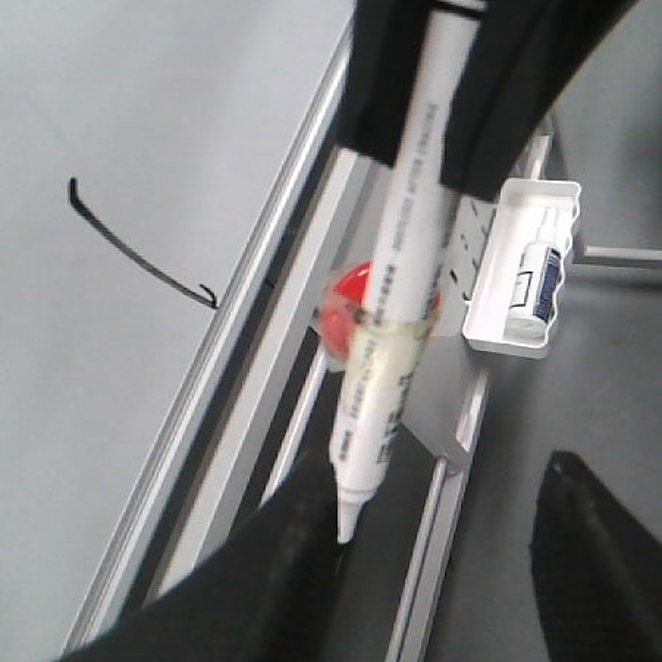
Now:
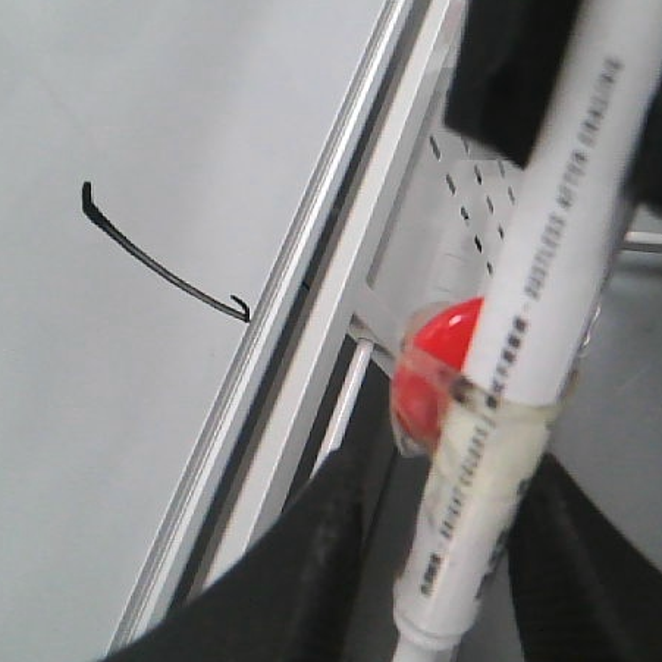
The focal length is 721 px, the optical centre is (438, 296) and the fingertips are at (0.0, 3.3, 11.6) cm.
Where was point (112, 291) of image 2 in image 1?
[93, 274]
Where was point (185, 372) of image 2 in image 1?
[157, 351]
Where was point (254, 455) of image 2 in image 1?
[218, 443]
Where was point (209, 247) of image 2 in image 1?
[182, 241]
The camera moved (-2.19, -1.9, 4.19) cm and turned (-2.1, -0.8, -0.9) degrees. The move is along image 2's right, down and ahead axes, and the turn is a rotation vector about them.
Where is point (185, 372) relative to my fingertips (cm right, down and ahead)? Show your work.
In image 1: (157, 351)
Lens distortion: small
With the camera's turn undone = (157, 351) rotated by (2.1, 0.8, 0.9) degrees = (168, 320)
Disparity in y = 320 − 372 = -52 px
Pixels from centre = 320 − 296 = 24 px
Depth = (focal length × move down − pixels from centre × move ahead) / disparity = (721 × (-1.9) − 24 × 4.19) / (-52) = (-1369.9 − 100.56) / (-52) = -1470.46 / (-52) = 28.3 cm
Right of the camera ≈ -9.8 cm
Down from the camera ≈ 2.9 cm
From the fingertips = (right, down, depth) − fingertips = (-9.8, 2.9, 28.3) − (0.0, 3.3, 11.6) = (-9.8, -0.4, 16.7) cm
Between the fingers? no
